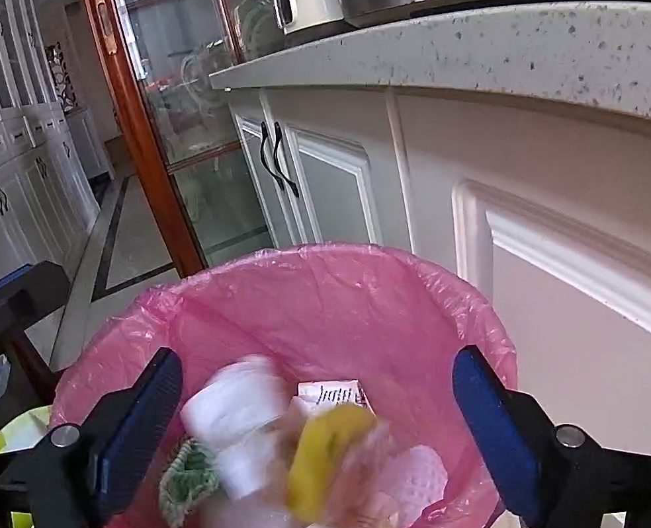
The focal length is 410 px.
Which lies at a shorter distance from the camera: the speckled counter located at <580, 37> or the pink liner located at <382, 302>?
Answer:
speckled counter
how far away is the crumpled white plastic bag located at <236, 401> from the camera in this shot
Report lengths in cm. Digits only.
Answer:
24.5
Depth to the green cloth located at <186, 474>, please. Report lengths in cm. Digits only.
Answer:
20.7
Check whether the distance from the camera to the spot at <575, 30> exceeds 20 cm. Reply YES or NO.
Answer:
NO
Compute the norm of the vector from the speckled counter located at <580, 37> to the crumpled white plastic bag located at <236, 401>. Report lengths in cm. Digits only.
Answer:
26.2
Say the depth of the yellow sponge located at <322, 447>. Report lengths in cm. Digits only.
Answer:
21.8
